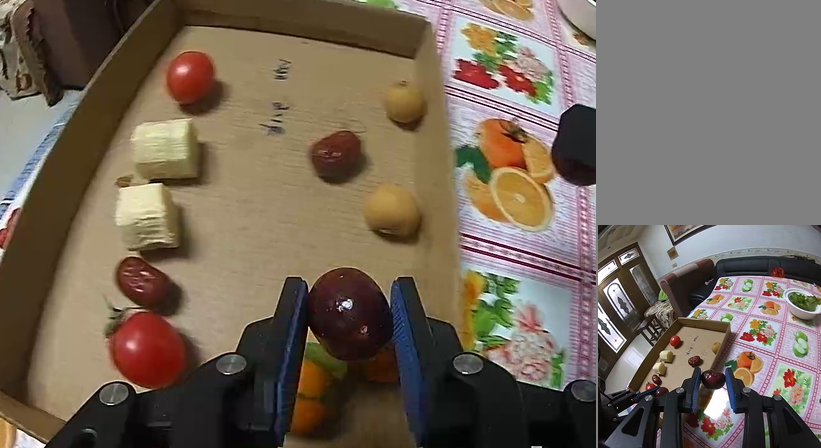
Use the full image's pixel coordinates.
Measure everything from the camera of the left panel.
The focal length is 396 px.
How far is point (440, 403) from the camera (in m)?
0.07
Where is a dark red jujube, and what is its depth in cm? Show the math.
Location: (350, 313)
Endpoints: (316, 336), (382, 292)
Span in pixels = √((382 - 316)² + (336 - 292)²) = 79 px
Real span ≈ 2.4 cm
Depth = focal length · real span / span in pixels = 396 · 2.4 / 79 = 12.0 cm
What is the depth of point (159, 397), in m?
0.07
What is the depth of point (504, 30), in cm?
34.1
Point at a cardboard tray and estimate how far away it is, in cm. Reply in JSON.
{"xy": [304, 17], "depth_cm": 27.9}
